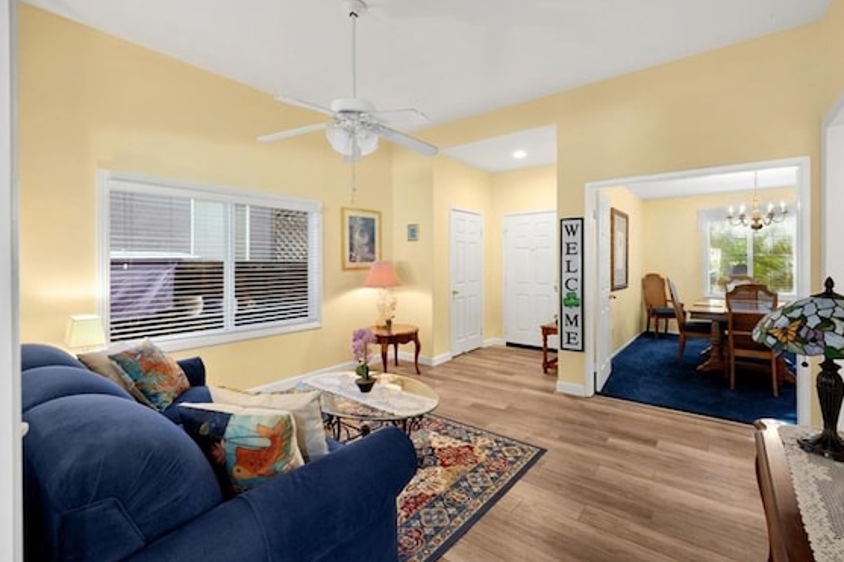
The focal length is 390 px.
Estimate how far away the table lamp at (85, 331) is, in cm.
260.7
